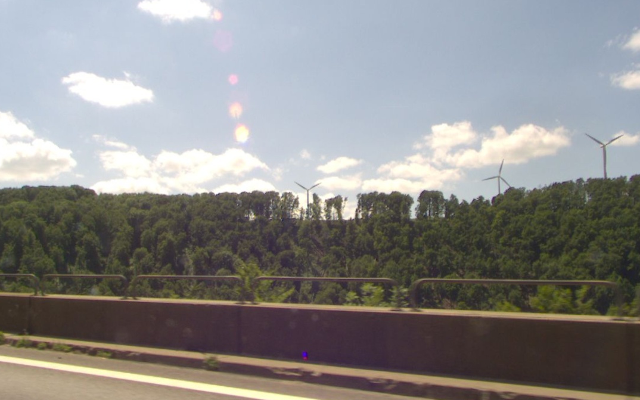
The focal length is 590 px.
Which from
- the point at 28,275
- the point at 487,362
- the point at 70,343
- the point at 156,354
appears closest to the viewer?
the point at 487,362

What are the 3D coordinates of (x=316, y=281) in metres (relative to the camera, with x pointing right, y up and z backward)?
(-0.05, -1.10, -8.22)

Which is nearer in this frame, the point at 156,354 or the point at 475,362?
the point at 475,362

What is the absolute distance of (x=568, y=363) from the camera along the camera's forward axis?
6452 mm

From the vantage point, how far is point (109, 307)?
9835 mm

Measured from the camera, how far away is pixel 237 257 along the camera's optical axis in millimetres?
15782

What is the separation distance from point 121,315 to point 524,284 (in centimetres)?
645

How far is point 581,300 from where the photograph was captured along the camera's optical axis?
47.9 feet

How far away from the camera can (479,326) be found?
693cm

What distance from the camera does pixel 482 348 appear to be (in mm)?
6866

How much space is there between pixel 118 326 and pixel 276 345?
3.24 meters

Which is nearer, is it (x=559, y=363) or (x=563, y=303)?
(x=559, y=363)

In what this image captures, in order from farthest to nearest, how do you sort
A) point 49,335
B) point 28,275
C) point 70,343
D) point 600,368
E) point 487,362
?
point 28,275, point 49,335, point 70,343, point 487,362, point 600,368

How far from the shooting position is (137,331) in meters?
9.49

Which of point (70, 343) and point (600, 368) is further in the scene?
point (70, 343)

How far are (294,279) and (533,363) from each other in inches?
131

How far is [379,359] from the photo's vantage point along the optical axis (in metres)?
7.45

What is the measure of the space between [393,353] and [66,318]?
20.8ft

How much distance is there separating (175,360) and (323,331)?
224cm

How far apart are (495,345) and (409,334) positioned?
1.03m

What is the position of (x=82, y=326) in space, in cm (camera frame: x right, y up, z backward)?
(-428, -219, -1011)

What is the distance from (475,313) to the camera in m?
7.31

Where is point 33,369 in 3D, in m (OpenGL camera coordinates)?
(-4.08, -2.30, -7.86)
